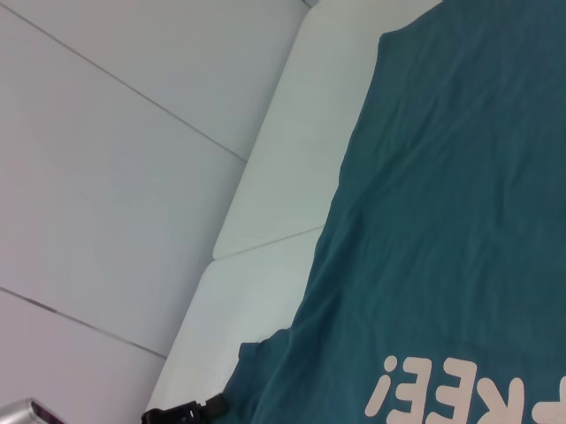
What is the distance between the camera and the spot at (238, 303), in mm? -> 742 mm
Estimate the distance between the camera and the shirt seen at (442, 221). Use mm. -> 472 mm
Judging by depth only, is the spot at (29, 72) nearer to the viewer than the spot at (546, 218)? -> no
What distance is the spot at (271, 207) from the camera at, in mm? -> 813 mm
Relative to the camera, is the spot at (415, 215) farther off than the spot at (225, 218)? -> no
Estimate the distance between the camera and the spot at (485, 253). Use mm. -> 413 mm
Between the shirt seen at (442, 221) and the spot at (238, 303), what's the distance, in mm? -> 359 mm
